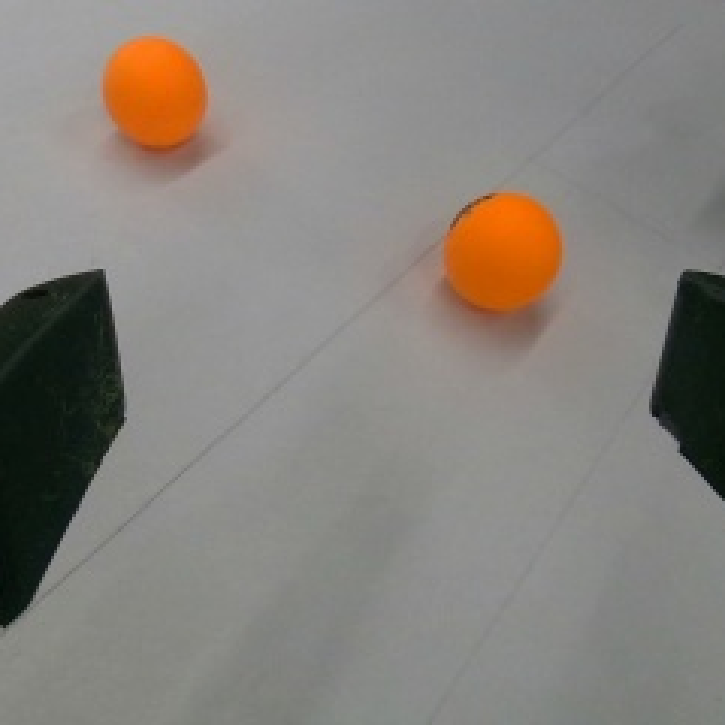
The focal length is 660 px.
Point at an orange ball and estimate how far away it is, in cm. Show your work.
Location: (152, 80)
Edges: (119, 128), (189, 57)
Size in the image = sqrt((189 - 119)**2 + (128 - 57)**2) = 100 px
Actual size ~ 3.8 cm
Distance = focal length * actual size / size in the image = 660 * 3.8 / 100 = 25.1 cm
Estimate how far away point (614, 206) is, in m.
0.28
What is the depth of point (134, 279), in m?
0.23
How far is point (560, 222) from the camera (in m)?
0.27
